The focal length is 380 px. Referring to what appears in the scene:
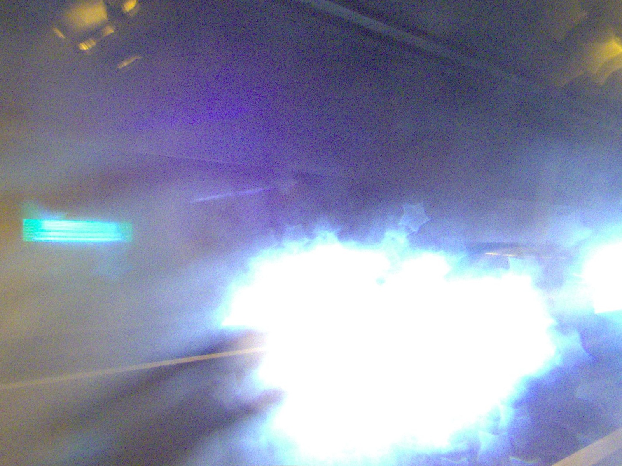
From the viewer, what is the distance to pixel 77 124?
523 centimetres

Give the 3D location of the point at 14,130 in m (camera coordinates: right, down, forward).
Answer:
(-3.93, -1.31, 4.87)

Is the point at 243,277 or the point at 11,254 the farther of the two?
the point at 243,277

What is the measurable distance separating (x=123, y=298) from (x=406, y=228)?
244 inches

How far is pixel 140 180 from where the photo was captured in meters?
5.80

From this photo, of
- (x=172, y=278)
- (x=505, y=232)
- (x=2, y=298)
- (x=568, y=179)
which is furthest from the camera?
(x=568, y=179)

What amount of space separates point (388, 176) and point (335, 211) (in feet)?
5.36

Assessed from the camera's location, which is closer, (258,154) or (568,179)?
(258,154)

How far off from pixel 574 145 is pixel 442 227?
6139mm

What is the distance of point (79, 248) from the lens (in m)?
5.34

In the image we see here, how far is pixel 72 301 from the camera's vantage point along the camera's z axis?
5.19 meters

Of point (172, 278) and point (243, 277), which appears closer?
point (172, 278)

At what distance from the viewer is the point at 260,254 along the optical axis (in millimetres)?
6937

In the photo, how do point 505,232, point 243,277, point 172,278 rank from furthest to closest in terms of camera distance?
point 505,232 → point 243,277 → point 172,278

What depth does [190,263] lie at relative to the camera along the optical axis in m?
6.21

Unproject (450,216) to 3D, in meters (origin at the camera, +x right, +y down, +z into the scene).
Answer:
(3.54, -0.40, 9.99)

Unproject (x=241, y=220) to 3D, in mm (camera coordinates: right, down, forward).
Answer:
(-1240, -213, 6764)

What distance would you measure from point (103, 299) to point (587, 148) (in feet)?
48.6

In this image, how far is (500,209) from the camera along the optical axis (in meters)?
11.2

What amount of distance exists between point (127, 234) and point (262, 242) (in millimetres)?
2299

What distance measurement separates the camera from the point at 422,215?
9.38 metres

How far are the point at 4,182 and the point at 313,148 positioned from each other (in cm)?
499

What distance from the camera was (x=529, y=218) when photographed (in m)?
12.1
